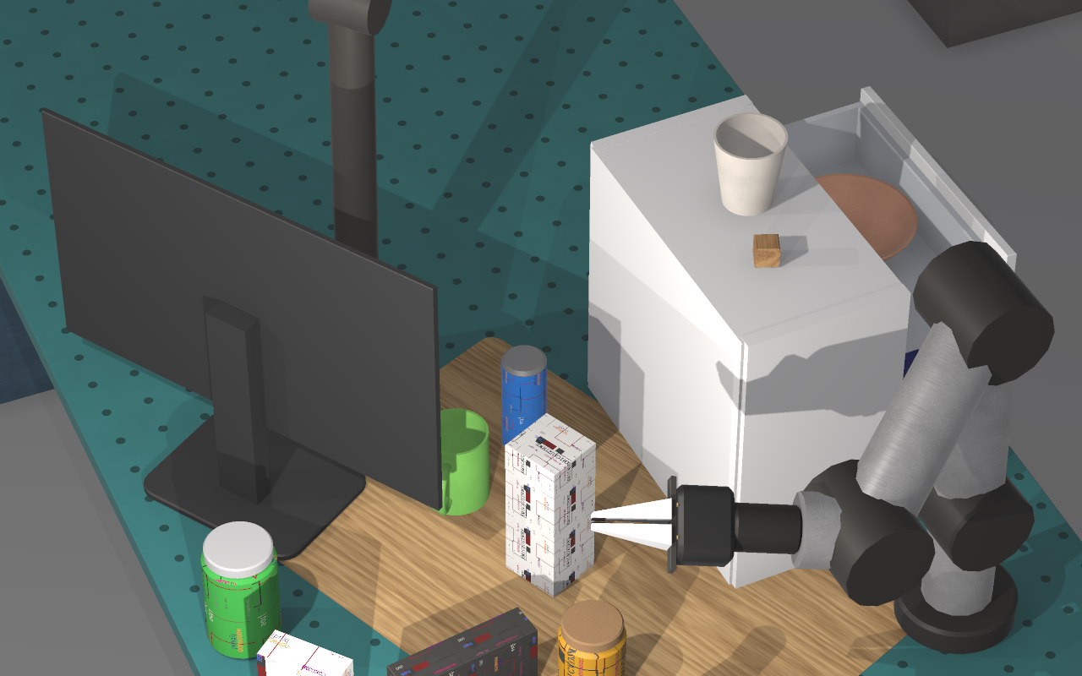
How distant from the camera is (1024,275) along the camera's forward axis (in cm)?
575.7

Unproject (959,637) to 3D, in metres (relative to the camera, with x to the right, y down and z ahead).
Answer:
(0.461, 0.331, 4.056)

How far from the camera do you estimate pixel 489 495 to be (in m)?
4.262

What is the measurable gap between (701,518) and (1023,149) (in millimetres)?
2373

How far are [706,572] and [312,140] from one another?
0.910 metres

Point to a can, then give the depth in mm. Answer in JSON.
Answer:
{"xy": [522, 389], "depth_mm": 4236}

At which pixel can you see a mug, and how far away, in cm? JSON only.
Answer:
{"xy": [464, 461], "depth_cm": 418.2}

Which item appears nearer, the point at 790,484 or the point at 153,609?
the point at 790,484

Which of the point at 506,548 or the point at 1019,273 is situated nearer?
the point at 506,548

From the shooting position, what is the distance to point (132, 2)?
495.7 cm

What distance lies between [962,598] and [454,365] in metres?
0.725

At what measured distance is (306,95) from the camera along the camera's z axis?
4.809 meters

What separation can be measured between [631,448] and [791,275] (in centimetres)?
42.2

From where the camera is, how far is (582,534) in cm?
412.5

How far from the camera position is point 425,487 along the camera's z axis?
4074 millimetres

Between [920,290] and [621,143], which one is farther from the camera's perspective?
[621,143]

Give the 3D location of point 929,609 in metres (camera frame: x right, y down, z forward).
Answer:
(0.431, 0.302, 4.081)

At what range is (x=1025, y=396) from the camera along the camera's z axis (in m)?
5.553

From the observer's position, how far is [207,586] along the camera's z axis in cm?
401.3
